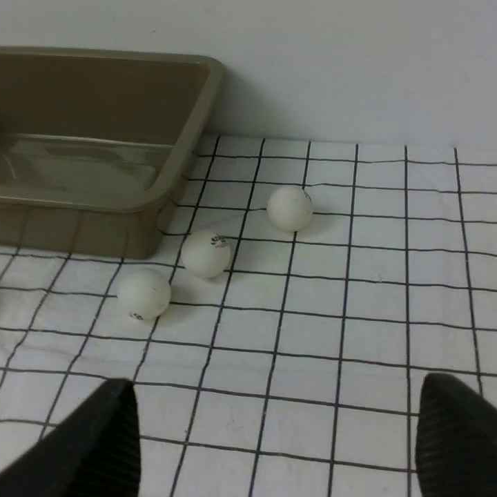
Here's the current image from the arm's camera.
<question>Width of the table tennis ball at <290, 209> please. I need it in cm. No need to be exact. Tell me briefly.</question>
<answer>Width-wise, the table tennis ball at <290, 209> comes in at 4 cm.</answer>
